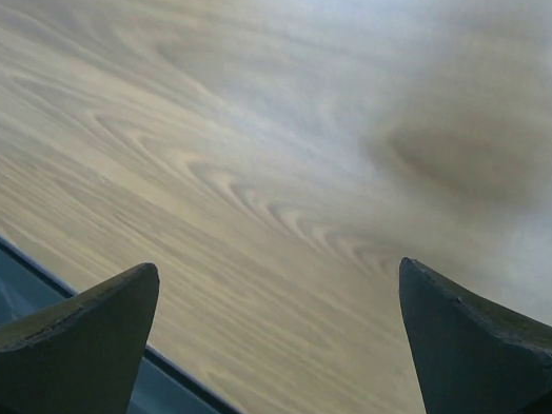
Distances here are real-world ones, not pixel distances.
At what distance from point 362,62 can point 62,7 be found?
234 millimetres

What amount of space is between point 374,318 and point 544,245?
10.3 cm

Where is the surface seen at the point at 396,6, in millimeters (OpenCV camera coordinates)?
(56, -94, 194)

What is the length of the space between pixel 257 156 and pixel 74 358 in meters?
0.182

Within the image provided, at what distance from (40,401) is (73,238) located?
1.128 feet

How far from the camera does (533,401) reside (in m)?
0.065

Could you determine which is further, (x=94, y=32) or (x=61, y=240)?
(x=61, y=240)

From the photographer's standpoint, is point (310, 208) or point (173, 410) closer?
point (310, 208)

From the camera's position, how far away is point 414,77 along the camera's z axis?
0.199m

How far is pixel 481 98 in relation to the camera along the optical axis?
18.6cm

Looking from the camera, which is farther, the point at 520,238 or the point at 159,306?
the point at 159,306

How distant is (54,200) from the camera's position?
0.391m

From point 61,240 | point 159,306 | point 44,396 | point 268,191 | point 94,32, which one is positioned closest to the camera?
point 44,396

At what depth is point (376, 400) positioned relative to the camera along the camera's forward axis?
268 millimetres

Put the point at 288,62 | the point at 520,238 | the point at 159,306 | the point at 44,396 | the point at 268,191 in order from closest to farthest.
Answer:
1. the point at 44,396
2. the point at 520,238
3. the point at 288,62
4. the point at 268,191
5. the point at 159,306

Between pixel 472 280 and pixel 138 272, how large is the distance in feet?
0.548

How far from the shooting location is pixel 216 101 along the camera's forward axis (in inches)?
10.36

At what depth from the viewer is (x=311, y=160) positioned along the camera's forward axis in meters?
0.241

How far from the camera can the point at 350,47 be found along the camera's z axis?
21.1cm

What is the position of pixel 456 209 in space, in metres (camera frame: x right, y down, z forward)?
(0.091, 0.001, 0.206)

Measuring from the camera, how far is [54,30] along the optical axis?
1.053 ft

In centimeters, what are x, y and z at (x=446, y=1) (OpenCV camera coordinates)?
(7.5, -9.1, 18.2)

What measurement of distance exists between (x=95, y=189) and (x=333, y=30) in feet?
0.794
